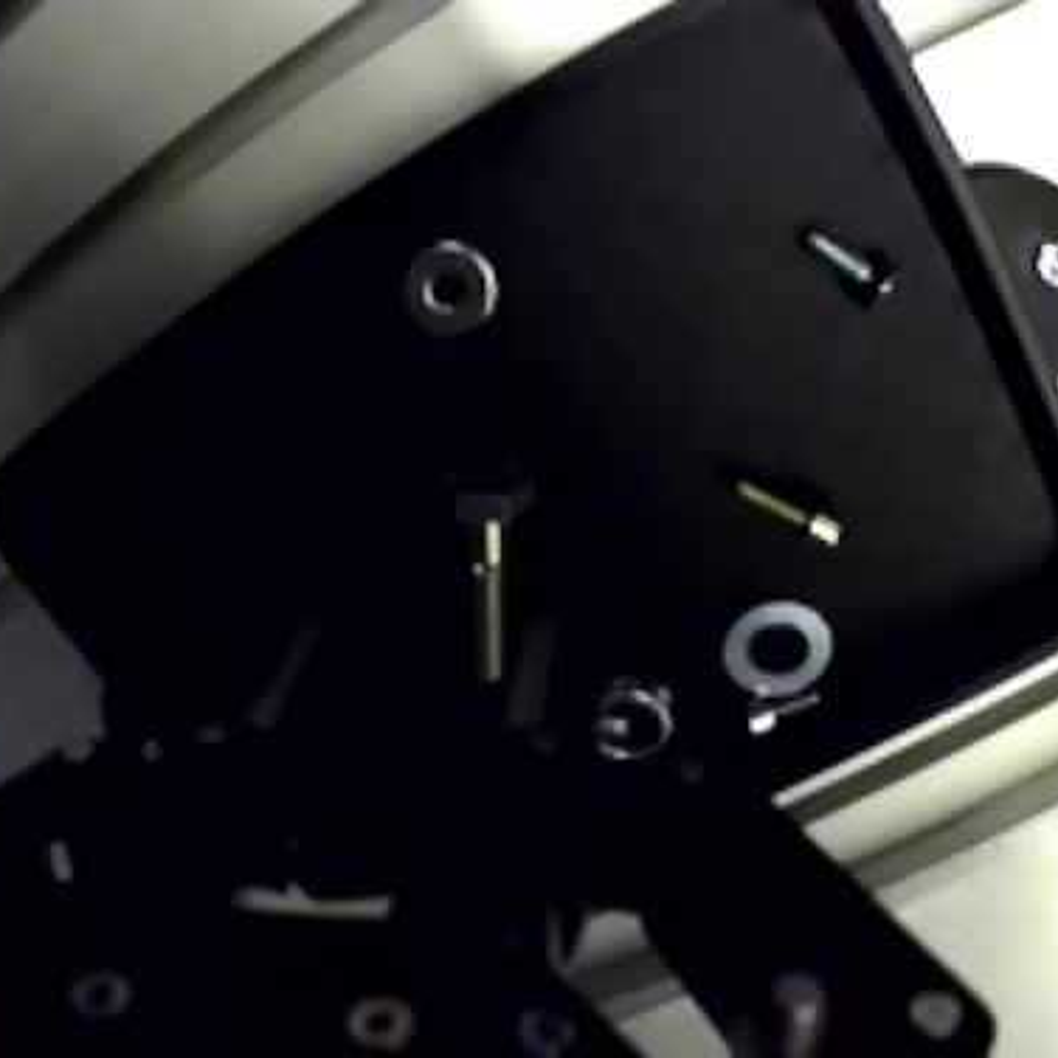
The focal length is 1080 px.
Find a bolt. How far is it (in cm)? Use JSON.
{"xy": [862, 268], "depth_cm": 18.5}
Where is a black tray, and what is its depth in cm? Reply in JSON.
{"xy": [218, 513], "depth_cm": 21.4}
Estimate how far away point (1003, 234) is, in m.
0.18
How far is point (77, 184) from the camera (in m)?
0.18
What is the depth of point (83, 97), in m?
0.18
